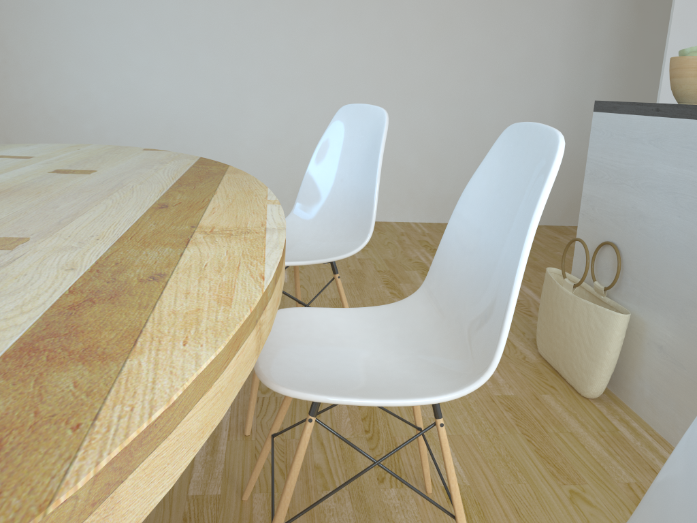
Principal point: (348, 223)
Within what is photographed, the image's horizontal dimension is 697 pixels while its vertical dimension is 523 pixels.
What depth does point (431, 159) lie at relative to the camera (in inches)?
175

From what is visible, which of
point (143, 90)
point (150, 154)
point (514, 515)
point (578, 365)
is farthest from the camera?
point (143, 90)

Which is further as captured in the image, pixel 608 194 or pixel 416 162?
pixel 416 162

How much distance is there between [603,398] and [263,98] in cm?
300

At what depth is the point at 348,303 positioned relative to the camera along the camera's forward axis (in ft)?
8.95

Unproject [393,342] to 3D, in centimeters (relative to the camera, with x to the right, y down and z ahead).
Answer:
(9, 24, 121)

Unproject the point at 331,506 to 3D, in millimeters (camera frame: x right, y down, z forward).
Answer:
(-39, 654, 1391)

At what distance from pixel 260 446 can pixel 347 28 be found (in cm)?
321

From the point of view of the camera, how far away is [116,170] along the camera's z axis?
4.68 feet

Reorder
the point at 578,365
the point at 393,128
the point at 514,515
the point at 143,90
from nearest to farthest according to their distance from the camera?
the point at 514,515 → the point at 578,365 → the point at 143,90 → the point at 393,128

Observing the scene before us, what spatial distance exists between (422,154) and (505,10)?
1163 mm

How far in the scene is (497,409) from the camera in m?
1.87

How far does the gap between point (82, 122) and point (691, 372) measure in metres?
3.82

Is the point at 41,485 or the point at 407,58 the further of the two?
the point at 407,58

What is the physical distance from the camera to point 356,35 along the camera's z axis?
4172mm

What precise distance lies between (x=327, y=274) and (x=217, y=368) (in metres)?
2.64

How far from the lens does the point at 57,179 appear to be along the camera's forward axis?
126cm

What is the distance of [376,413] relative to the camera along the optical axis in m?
1.81

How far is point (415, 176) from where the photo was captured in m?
4.44

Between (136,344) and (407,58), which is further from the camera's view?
(407,58)

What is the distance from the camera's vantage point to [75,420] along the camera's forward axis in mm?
382

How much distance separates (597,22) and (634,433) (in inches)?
136

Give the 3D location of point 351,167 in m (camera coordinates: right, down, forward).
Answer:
(0.01, -0.18, 1.94)
